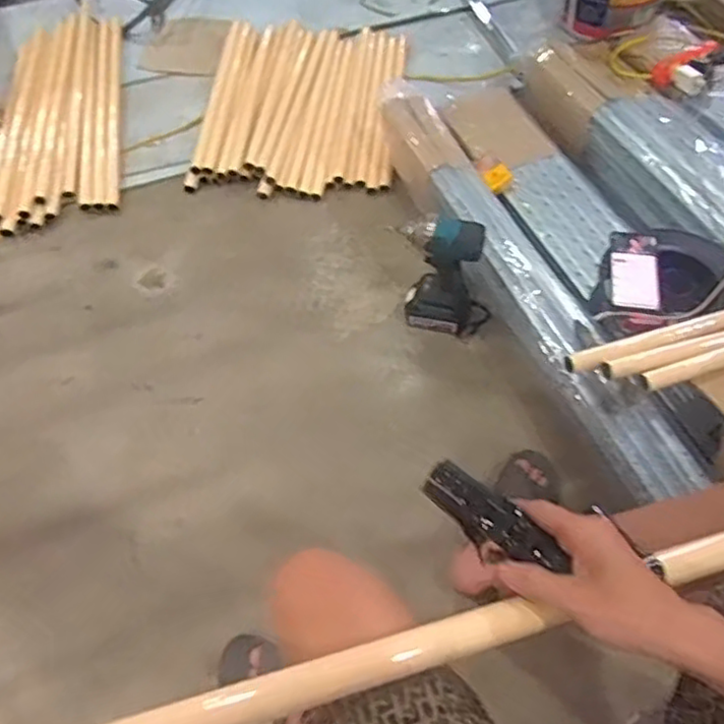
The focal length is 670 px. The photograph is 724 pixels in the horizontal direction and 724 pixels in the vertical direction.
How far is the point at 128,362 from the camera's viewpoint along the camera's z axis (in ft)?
4.182

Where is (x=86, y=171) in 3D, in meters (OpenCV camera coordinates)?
(-0.603, -0.423, 1.503)

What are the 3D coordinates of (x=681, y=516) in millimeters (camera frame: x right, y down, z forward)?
(352, 168, 733)

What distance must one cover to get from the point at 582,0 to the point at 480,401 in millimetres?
1109

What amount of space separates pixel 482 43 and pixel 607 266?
3.051 feet

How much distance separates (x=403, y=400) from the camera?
1.167m

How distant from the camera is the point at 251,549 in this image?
1.031m

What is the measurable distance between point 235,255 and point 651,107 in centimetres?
95.3

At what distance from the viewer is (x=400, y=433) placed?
113.4 centimetres

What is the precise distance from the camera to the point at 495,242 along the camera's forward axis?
1.150 m

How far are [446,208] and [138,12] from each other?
112.9 cm

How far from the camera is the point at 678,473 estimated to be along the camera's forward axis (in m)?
0.914

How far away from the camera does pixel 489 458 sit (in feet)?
3.605

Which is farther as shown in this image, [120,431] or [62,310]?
[62,310]

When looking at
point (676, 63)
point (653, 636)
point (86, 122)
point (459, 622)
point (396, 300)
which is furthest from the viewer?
point (86, 122)

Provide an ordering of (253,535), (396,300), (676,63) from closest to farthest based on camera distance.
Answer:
(253,535) < (396,300) < (676,63)

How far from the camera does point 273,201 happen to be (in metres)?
1.457

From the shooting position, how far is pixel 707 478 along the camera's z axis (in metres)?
0.903

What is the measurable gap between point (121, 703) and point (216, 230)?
2.861 feet

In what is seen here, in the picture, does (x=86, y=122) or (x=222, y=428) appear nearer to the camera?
(x=222, y=428)

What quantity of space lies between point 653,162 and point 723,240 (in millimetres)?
218

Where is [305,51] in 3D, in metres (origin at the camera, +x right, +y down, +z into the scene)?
(-0.141, -0.786, 1.668)
